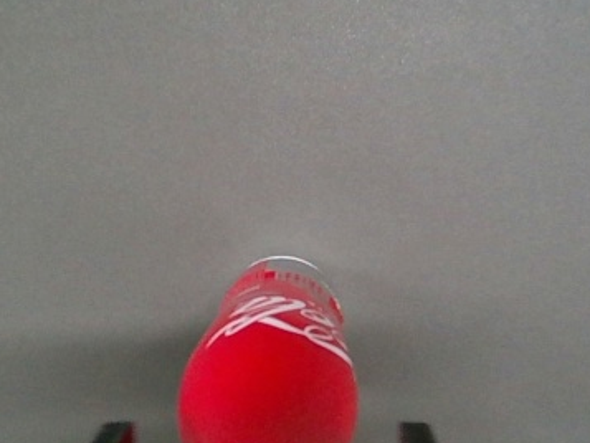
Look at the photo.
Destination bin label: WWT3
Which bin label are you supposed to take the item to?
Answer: The item should go to the bin labelled WWT3.
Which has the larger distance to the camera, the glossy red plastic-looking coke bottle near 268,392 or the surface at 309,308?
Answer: the surface at 309,308
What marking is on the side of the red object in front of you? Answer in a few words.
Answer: White cursive lettering
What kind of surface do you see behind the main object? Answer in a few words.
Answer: A plain grey surface
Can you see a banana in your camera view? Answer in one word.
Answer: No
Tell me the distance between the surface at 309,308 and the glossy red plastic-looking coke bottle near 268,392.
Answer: about 4.7 cm
